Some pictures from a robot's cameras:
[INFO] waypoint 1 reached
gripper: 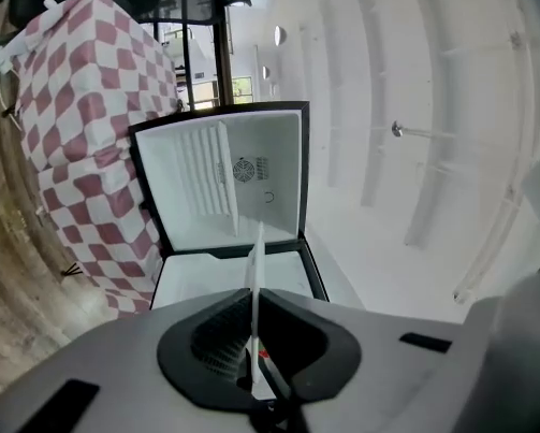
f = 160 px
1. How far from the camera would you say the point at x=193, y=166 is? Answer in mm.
554
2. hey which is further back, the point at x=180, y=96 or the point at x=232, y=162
point at x=180, y=96
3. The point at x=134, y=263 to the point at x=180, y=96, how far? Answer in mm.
853
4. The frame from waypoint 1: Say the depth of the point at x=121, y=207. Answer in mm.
302
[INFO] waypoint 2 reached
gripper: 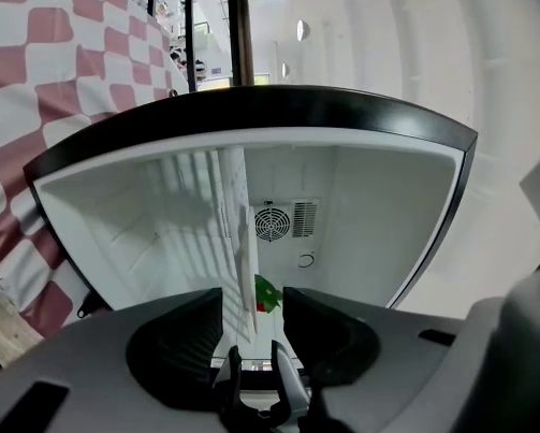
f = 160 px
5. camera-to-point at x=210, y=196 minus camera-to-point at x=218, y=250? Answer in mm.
-71
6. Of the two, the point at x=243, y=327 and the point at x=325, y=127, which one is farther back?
point at x=243, y=327
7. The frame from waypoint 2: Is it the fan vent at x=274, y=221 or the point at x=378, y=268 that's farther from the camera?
fan vent at x=274, y=221
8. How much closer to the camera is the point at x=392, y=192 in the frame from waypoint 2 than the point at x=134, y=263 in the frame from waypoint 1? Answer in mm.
188
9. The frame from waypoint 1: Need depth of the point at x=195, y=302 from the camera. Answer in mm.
80
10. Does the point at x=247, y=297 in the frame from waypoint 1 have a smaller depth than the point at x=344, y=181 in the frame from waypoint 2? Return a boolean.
True
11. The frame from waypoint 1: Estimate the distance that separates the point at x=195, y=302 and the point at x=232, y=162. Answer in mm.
561
